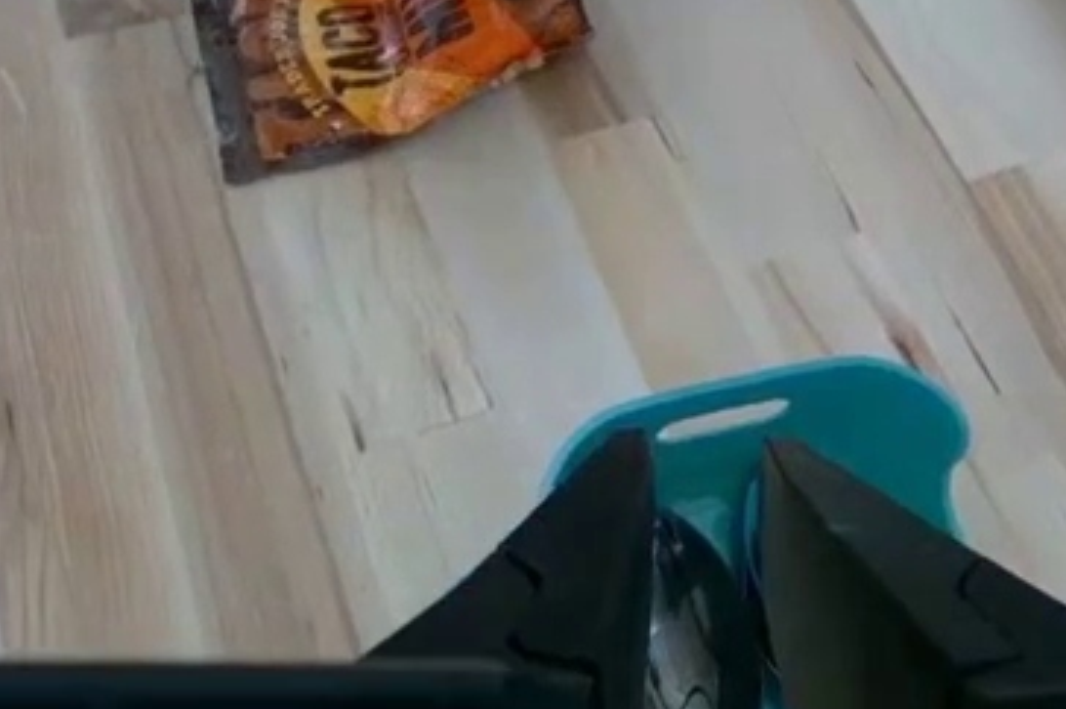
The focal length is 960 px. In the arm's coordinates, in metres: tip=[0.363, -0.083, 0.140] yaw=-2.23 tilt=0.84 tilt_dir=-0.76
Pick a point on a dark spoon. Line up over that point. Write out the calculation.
Dark spoon: at (701, 704)
Spot straight below the gripper: (589, 654)
Gap right in the picture ≈ 0.025 m
Gap up in the picture ≈ -0.013 m
Picture right, in the arm's axes = (cos(yaw), sin(yaw)) = (cos(-2.23), sin(-2.23)) = (-0.612, -0.790)
Picture up, in the arm's axes = (-sin(yaw), cos(yaw)) = (0.790, -0.612)
Move = gap right × picture right + gap up × picture up = 0.025 × (-0.612, -0.790) + (-0.013) × (0.790, -0.612) = (-0.026, -0.012) m
Goal = tip + move = (0.363, -0.083) + (-0.026, -0.012) = (0.337, -0.095) m
Distance to move = √((-0.026)² + (-0.012)²) = 0.029 m
Lined up before the move (within 0.02 m)? 0.029 ≥ 0.02, so no
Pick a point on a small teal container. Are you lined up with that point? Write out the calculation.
Small teal container: at (859, 408)
Spot straight below the gripper: (589, 654)
Gap right in the picture ≈ 0.060 m
Gap up in the picture ≈ 0.052 m
Picture right, in the arm's axes = (cos(yaw), sin(yaw)) = (cos(-2.23), sin(-2.23)) = (-0.612, -0.790)
Picture up, in the arm's axes = (-sin(yaw), cos(yaw)) = (0.790, -0.612)
Move = gap right × picture right + gap up × picture up = 0.060 × (-0.612, -0.790) + 0.052 × (0.790, -0.612) = (0.004, -0.079) m
Goal = tip + move = (0.363, -0.083) + (0.004, -0.079) = (0.367, -0.162) m
Distance to move = √(0.004² + (-0.079)²) = 0.079 m
Lined up (within 0.02 m)? 0.079 ≥ 0.02, so no
